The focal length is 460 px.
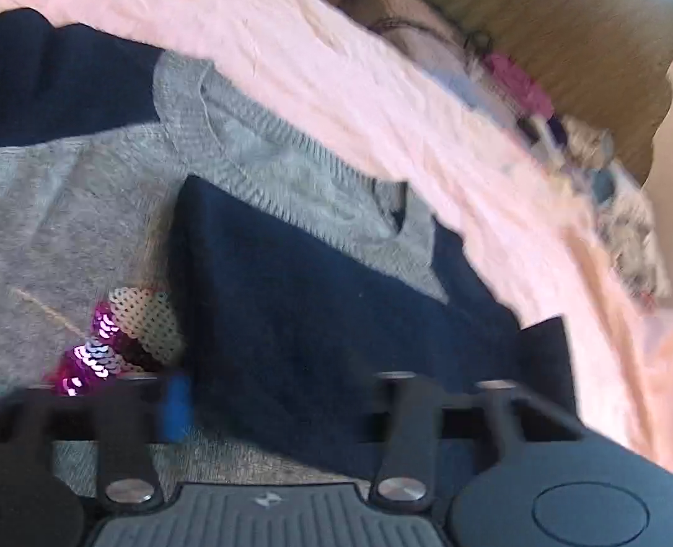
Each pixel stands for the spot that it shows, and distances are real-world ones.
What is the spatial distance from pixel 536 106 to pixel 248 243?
4.206ft

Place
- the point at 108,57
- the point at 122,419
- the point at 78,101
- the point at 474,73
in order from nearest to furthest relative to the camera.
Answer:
the point at 122,419
the point at 78,101
the point at 108,57
the point at 474,73

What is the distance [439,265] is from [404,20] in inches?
30.48

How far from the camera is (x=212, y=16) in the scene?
0.897 feet

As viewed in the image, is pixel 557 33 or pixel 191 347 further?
pixel 557 33

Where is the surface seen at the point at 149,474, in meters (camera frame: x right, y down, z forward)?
(-0.027, 0.032, 0.062)

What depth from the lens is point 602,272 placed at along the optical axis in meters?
0.553

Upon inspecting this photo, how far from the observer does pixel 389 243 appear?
268mm

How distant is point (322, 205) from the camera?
241 millimetres

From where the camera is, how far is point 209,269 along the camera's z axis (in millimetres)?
160

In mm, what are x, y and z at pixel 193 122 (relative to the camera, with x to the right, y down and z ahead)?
(-66, -71, 202)

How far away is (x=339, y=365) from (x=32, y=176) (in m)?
0.134

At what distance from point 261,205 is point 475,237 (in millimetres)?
218

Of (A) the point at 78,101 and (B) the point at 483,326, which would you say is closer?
(A) the point at 78,101

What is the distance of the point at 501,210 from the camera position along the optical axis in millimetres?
443

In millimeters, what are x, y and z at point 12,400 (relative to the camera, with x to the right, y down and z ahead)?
(-64, 27, 75)

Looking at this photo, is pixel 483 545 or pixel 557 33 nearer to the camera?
pixel 483 545

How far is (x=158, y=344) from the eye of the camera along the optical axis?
0.143m

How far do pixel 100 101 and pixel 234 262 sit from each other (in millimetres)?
92

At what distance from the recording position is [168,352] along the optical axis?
144 millimetres

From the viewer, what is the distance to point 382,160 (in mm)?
321

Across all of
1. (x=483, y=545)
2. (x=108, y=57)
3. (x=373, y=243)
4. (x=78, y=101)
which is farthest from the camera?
(x=373, y=243)

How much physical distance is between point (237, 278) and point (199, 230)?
2.3cm
